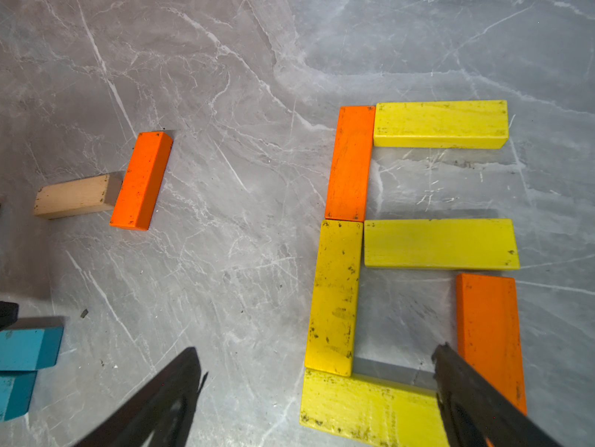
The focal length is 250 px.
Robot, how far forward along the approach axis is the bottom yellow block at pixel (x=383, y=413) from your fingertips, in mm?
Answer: I'd say 19 mm.
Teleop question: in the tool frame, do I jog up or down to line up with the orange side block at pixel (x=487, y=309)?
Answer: In the gripper frame, the vertical direction toward the orange side block at pixel (x=487, y=309) is down.
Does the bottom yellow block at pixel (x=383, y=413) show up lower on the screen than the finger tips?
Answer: Yes.
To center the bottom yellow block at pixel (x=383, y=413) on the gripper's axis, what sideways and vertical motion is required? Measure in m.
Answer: It's 0.037 m to the right and 0.067 m down.
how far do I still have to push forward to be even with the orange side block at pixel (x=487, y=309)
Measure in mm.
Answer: Approx. 46 mm.
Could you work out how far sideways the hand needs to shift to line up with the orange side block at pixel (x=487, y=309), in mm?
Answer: About 97 mm to the right.
